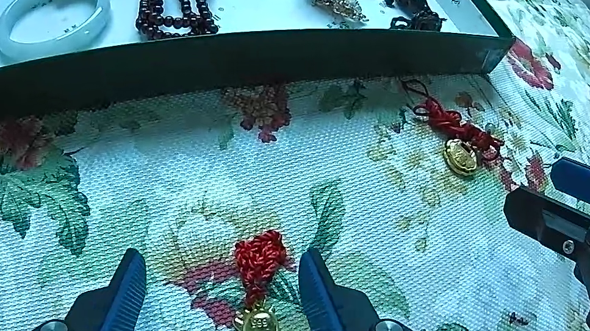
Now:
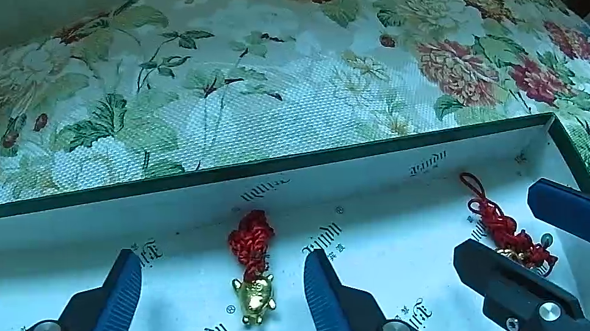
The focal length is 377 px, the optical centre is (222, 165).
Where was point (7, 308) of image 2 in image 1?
out of view
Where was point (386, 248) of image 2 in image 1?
out of view
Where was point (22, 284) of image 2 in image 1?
out of view
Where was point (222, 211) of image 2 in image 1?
out of view
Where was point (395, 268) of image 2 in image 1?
out of view
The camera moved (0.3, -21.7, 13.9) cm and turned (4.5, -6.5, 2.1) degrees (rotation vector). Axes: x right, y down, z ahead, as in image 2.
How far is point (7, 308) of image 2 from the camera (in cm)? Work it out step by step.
Match in image 1: out of view, so can't triangulate
Estimated depth ≈ 13.1 cm
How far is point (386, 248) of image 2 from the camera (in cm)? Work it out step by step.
Match in image 1: out of view, so can't triangulate
Estimated depth ≈ 13.8 cm
